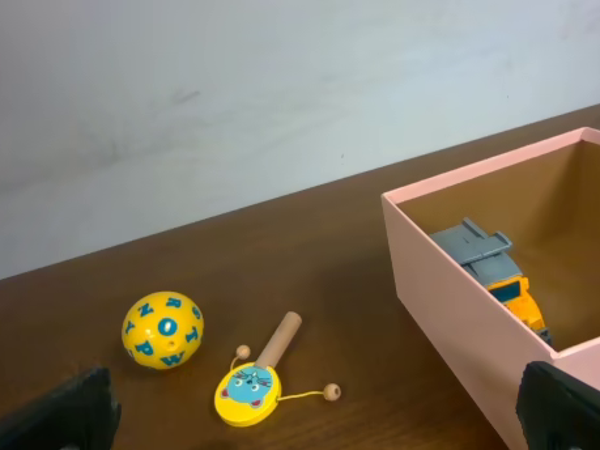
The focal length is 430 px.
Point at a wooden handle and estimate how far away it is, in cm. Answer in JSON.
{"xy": [281, 339], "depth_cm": 34.6}
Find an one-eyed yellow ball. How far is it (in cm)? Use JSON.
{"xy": [165, 319], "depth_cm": 33.1}
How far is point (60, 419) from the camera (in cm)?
7.6
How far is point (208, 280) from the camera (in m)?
0.474
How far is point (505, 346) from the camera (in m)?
0.208
